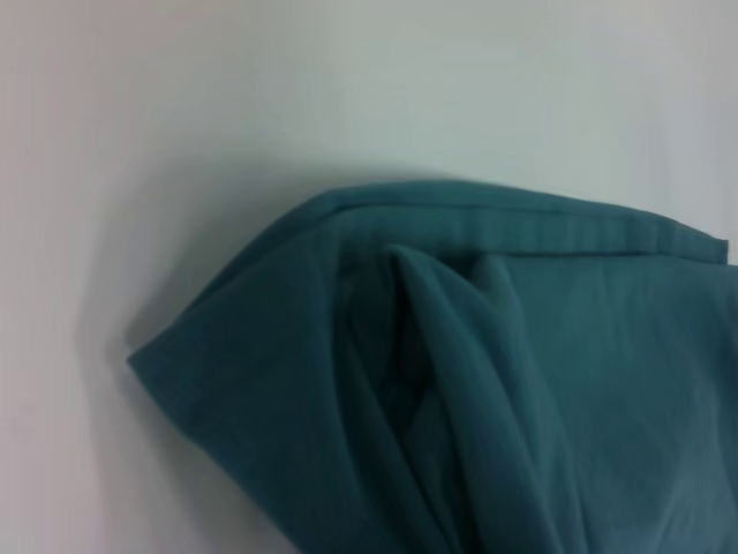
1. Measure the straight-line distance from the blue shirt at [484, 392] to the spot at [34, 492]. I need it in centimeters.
13.6 cm
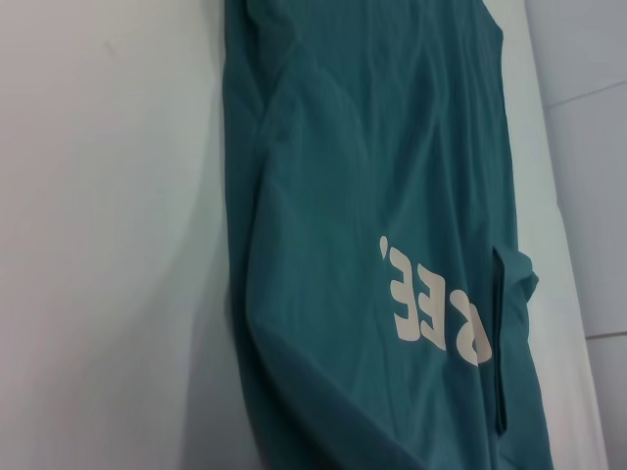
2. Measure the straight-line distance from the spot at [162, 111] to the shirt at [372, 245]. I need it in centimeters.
14.1 cm
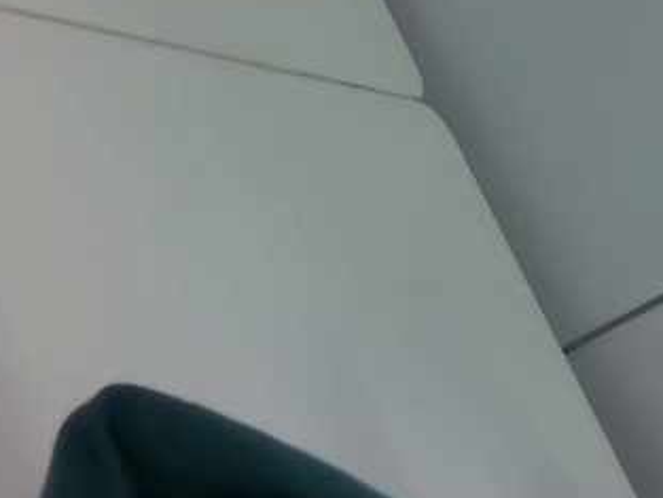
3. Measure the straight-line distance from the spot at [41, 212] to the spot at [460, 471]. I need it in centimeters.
27.5 cm
